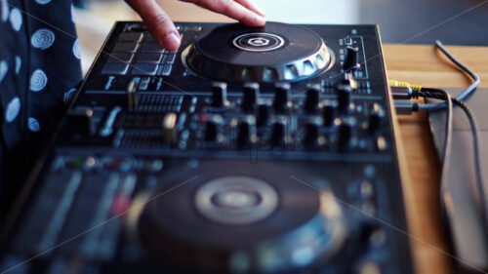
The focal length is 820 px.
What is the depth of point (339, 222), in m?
0.536
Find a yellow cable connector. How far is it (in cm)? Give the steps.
Pixel: (404, 85)
Opposite edges: (388, 82), (421, 88)
Size in pixels = √((421 - 388)² + (88 - 82)²) = 34 px
True size ≈ 3.2 cm
Distance from the camera = focal length × true size / size in pixels = 820 × 3.2 / 34 = 77.2 cm
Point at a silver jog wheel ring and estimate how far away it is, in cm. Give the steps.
Pixel: (236, 200)
Opposite edges: (194, 200), (277, 200)
Size in pixels = 277 - 194 = 83 px
True size ≈ 5.6 cm
Distance from the camera = focal length × true size / size in pixels = 820 × 5.6 / 83 = 55.3 cm
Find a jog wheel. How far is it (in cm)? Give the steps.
Pixel: (240, 221)
Opposite edges: (131, 217), (344, 223)
Size in pixels = √((344 - 131)² + (223 - 217)²) = 213 px
True size ≈ 13.8 cm
Distance from the camera = focal length × true size / size in pixels = 820 × 13.8 / 213 = 53.1 cm
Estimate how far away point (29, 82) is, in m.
0.761
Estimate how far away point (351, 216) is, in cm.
54.1
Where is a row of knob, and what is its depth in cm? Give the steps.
Pixel: (281, 133)
Opposite edges: (203, 135), (377, 129)
Size in pixels = √((377 - 203)² + (135 - 129)²) = 174 px
True size ≈ 13.0 cm
Distance from the camera = focal length × true size / size in pixels = 820 × 13.0 / 174 = 61.3 cm
